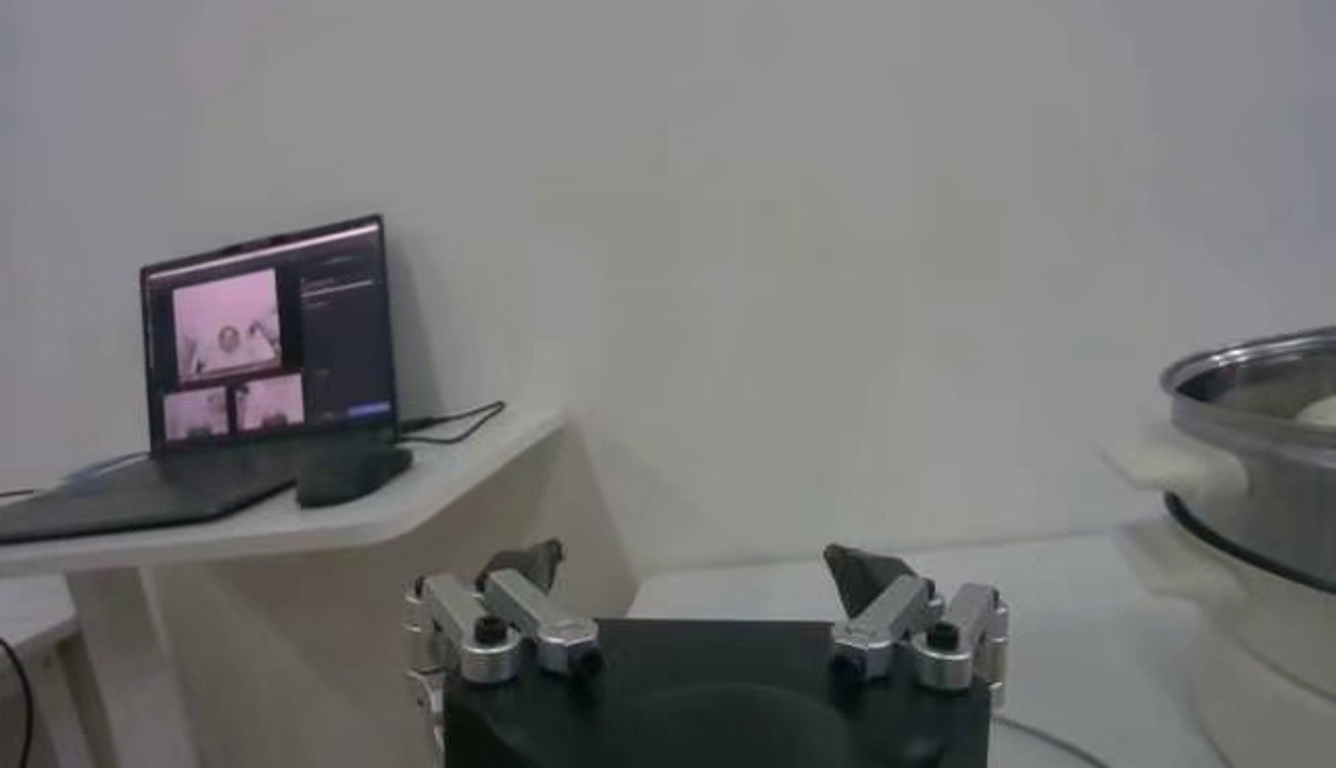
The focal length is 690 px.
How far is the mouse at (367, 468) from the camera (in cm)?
53.1
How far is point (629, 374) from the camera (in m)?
0.782
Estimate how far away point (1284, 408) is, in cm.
43.1
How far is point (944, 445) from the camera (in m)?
0.715
